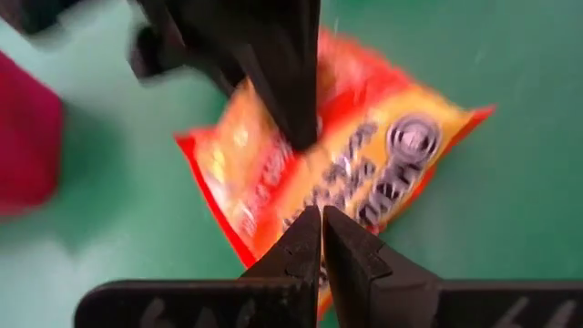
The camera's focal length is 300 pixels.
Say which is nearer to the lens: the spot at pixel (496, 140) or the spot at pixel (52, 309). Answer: spot at pixel (496, 140)
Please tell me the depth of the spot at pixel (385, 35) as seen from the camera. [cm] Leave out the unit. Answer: 19.8
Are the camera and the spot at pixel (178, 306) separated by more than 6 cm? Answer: nope
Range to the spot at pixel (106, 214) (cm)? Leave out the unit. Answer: 21.0
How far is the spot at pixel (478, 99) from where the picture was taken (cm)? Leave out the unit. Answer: 16.7
